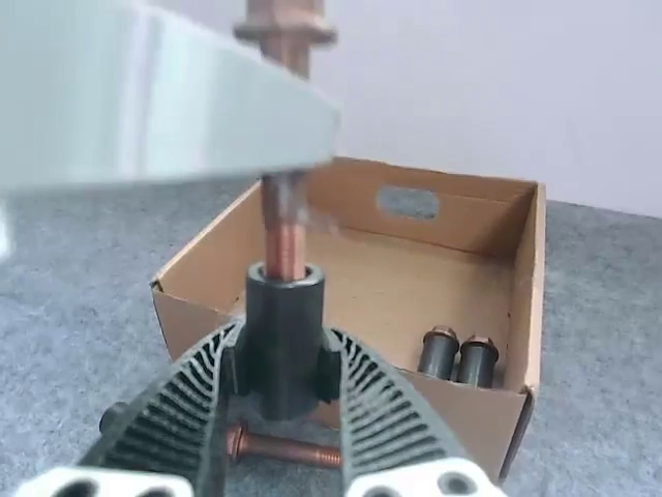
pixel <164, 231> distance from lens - 39.7 cm.
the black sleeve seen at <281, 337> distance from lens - 11.2 cm.
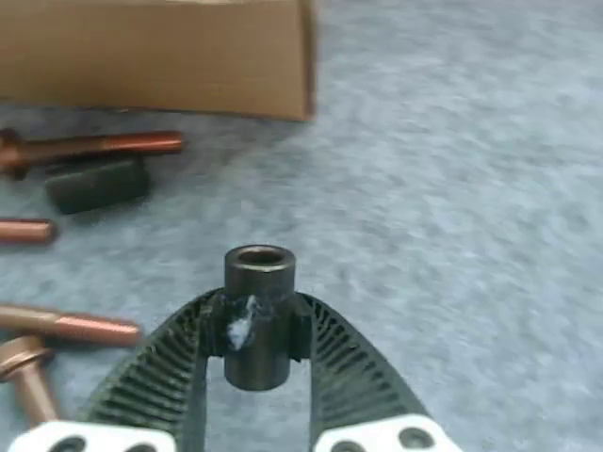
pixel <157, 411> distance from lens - 8.0 cm.
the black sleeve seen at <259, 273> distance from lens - 10.5 cm.
